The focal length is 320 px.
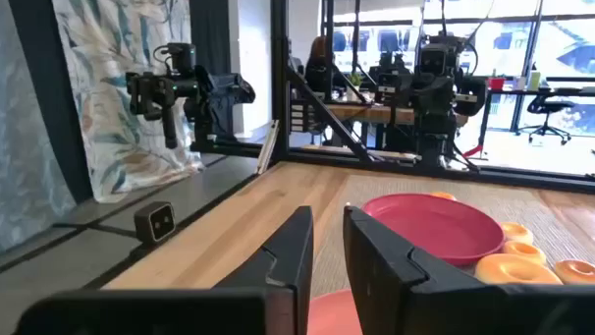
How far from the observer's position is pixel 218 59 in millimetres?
3579

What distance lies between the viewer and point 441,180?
69.5cm

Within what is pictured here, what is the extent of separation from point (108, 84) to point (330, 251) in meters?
2.643

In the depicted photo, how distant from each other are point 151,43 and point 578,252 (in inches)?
119.77

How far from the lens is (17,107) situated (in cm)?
192.2

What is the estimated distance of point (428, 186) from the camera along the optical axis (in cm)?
66.4

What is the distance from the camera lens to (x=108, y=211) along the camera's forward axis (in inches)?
98.15

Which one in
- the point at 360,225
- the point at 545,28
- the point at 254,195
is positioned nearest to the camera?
the point at 360,225

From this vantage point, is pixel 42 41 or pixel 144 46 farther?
pixel 144 46

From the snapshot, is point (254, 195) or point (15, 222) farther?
point (15, 222)

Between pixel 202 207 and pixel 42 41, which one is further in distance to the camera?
pixel 42 41

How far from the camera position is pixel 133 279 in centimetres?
37.9

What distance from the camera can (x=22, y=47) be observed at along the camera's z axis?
1943mm

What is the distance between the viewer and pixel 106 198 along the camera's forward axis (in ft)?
8.426

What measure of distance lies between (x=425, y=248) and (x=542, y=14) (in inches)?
195.73

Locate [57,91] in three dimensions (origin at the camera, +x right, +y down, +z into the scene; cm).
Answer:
(-162.5, -51.2, 217.1)

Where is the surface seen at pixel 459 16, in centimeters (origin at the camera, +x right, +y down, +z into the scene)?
(218.9, -204.6, 425.6)

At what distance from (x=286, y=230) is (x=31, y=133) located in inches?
100.59

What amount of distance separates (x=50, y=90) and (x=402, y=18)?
3.575 meters

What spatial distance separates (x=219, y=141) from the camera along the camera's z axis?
923mm

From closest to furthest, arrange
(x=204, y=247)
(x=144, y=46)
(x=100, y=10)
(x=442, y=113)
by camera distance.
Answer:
(x=204, y=247) → (x=442, y=113) → (x=100, y=10) → (x=144, y=46)

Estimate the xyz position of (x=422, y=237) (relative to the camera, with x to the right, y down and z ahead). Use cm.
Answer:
(18.1, 10.0, 45.4)

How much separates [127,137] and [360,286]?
297.8cm
